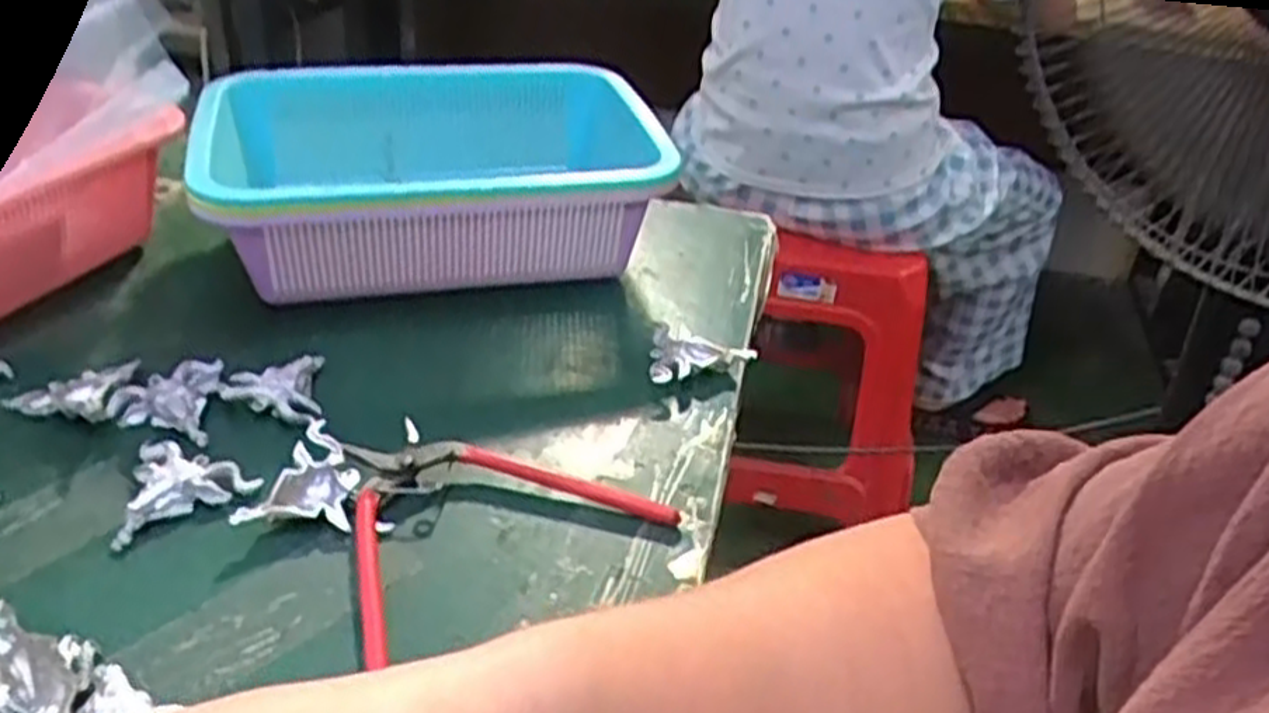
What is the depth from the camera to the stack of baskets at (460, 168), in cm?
60.9
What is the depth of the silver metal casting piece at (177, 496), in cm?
44.3
